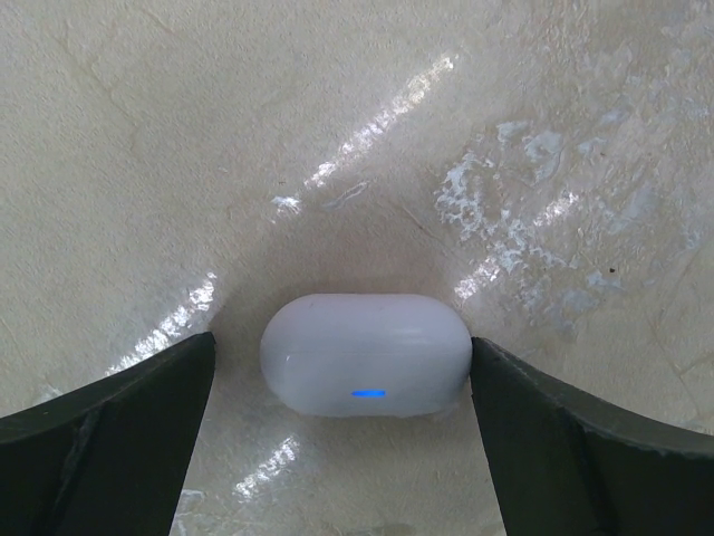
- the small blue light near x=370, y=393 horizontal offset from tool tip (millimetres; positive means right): 10
